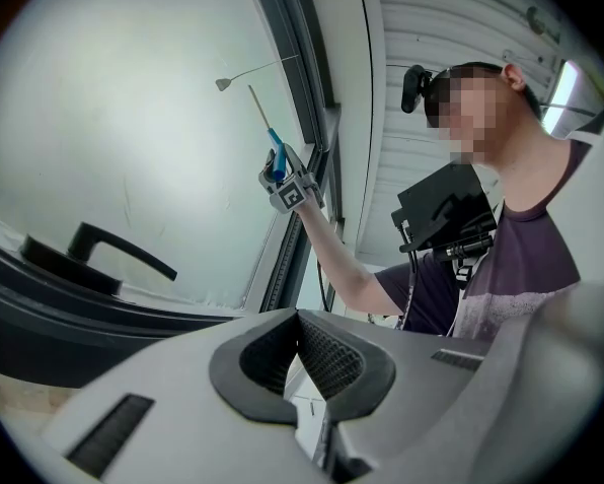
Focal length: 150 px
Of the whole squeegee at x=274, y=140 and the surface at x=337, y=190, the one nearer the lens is the whole squeegee at x=274, y=140.
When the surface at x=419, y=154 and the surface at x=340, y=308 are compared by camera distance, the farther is the surface at x=340, y=308.
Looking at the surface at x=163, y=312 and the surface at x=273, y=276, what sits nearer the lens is the surface at x=163, y=312.
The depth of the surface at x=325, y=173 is 0.64 metres.
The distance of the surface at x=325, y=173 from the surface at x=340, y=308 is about 2.89 metres.
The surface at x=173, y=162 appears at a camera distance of 0.18 metres.
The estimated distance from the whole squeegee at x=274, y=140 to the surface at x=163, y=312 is 0.44 metres.
